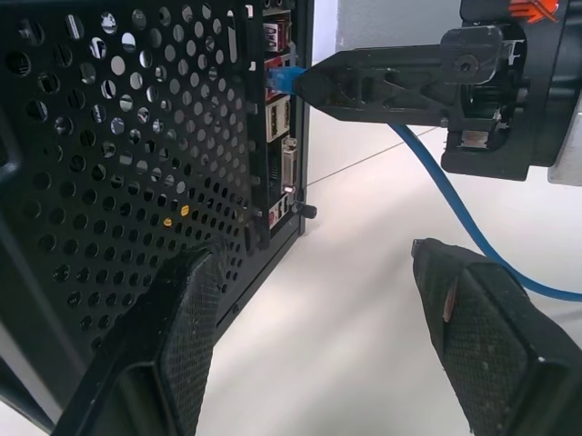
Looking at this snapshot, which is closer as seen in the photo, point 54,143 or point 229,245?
point 54,143

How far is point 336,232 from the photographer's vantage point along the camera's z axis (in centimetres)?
27.8

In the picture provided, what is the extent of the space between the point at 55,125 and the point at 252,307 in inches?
6.09

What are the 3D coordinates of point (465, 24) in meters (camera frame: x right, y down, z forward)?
(0.055, -0.062, 0.112)

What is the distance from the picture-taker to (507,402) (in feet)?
0.200

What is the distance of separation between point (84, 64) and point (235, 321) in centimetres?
15.6

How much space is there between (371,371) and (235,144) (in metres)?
0.131

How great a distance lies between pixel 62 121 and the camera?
0.293 ft

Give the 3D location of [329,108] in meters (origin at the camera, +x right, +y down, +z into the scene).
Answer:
(0.016, -0.048, 0.153)

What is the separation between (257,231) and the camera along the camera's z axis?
20.9cm

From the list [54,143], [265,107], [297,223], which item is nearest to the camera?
[54,143]

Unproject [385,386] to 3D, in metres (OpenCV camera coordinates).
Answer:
(0.046, 0.081, 0.173)

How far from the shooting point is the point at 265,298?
22.4 centimetres

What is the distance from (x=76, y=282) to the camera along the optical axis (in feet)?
0.346

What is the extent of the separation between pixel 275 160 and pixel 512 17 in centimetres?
12.7

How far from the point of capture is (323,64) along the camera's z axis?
0.147 metres

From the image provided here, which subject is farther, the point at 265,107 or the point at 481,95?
the point at 265,107

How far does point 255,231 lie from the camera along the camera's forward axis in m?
0.208

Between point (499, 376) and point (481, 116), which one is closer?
point (499, 376)

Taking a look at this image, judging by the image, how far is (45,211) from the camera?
9.1 cm

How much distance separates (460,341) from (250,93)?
0.435 ft

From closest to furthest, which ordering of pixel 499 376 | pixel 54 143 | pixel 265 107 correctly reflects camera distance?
pixel 499 376 < pixel 54 143 < pixel 265 107

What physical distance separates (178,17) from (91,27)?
0.033 meters
